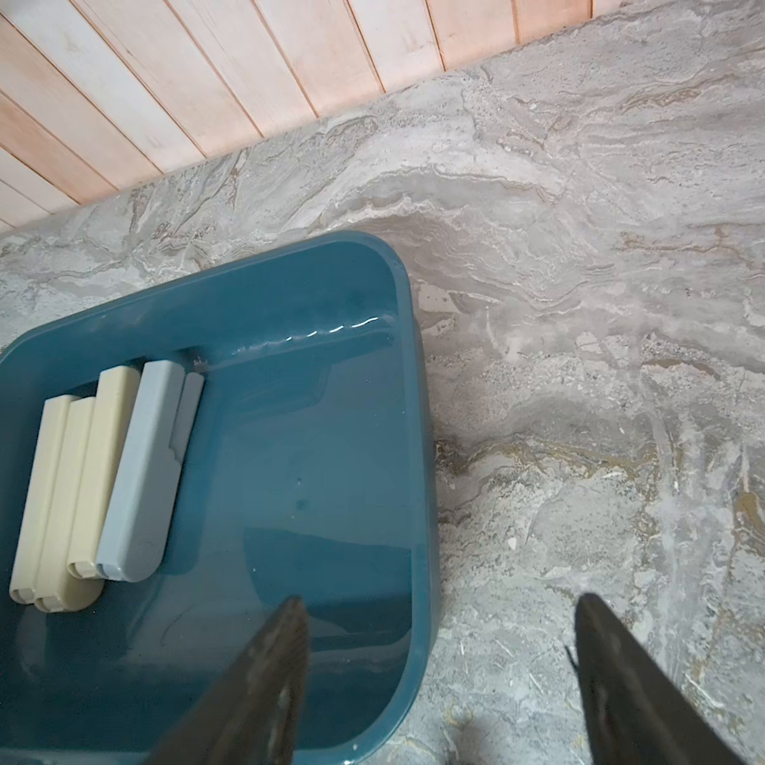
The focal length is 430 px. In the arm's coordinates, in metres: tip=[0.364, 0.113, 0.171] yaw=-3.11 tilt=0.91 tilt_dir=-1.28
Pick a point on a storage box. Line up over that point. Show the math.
Storage box: pixel (305, 504)
Going straight down, the gripper lands at: (537, 593)
Gap right in the image ≈ -0.149 m
Gap up in the image ≈ 0.048 m
Image right, in the arm's axes = (cos(yaw), sin(yaw)) = (cos(-3.11), sin(-3.11)) = (-1.000, -0.032)
Image up, in the arm's axes = (-sin(yaw), cos(yaw)) = (0.032, -1.000)
Move = gap right × image right + gap up × image up = -0.149 × (-1.000, -0.032) + 0.048 × (0.032, -1.000) = (0.151, -0.043) m
Goal = tip + move = (0.364, 0.113) + (0.151, -0.043) = (0.515, 0.070) m
Distance to move = √(0.151² + (-0.043)²) = 0.157 m
Lined up before the move (within 0.02 m)? 0.157 ≥ 0.02, so no
